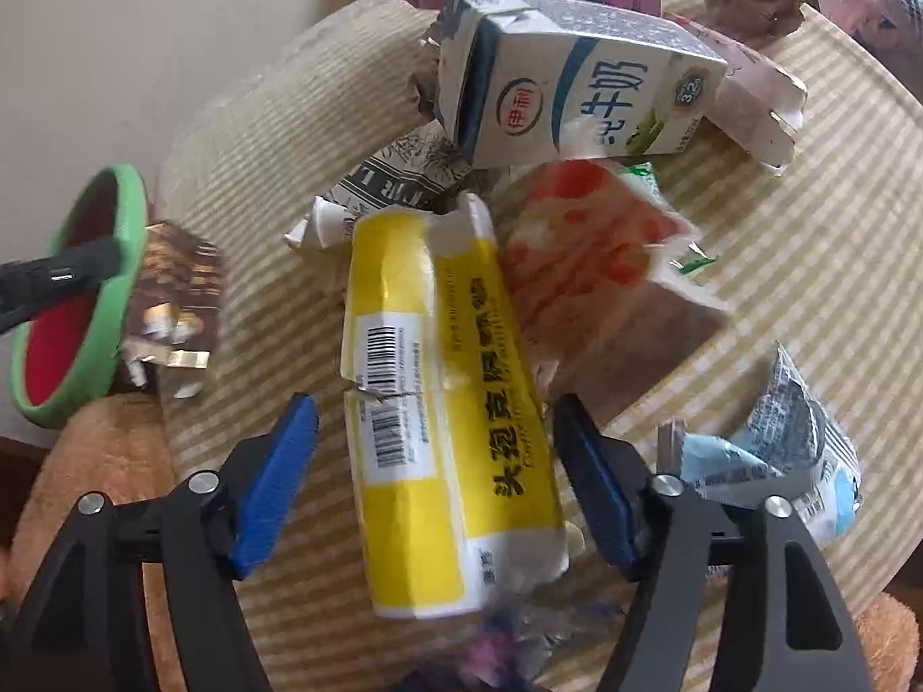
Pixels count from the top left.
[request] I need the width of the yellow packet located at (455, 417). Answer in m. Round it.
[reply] about 0.05 metres
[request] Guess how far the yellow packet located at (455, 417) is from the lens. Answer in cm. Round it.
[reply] about 10 centimetres
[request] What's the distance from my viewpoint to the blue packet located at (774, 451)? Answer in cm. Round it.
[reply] about 9 centimetres
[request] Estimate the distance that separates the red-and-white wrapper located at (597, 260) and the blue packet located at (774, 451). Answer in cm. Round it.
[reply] about 8 centimetres
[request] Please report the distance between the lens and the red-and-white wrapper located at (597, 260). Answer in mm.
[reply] about 101 millimetres
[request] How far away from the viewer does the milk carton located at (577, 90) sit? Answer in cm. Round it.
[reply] about 11 centimetres
